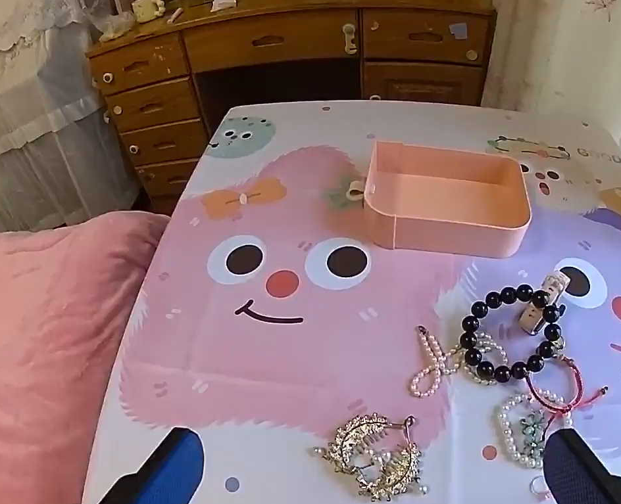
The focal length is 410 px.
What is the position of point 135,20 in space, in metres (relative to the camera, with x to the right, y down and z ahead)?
(-0.594, -0.780, 1.092)

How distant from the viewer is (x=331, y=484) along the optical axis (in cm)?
28.1

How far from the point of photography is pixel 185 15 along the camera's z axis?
104.2 cm

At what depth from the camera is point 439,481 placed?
0.27 metres

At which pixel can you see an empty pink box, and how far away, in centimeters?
[447, 198], 46.6 centimeters

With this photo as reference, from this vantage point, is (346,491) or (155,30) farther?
(155,30)

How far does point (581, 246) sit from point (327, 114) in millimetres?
425

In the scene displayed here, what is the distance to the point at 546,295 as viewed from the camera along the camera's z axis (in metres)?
0.30

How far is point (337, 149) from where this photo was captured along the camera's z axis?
0.56 meters

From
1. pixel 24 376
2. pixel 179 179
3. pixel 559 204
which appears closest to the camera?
pixel 559 204

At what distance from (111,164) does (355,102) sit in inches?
43.47

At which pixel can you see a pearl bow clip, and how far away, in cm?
(434, 364), 33.1 cm

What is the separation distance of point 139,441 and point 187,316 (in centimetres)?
13.8

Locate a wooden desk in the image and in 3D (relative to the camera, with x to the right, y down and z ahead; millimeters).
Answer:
[293, 50], at (-65, -567, 1040)

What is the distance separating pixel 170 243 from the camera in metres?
0.48

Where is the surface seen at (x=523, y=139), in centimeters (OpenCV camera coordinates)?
(31.8, -18.6, 54.6)

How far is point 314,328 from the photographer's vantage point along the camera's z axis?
378mm

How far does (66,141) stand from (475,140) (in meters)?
1.27

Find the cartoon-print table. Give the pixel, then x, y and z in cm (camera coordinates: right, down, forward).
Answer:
(253,372), at (-5.4, 10.8, 35.6)

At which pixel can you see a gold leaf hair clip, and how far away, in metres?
[375,459], 0.289 metres

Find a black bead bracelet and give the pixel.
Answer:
[511, 334]

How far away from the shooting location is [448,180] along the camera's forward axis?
1.599ft

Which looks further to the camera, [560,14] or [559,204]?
[560,14]
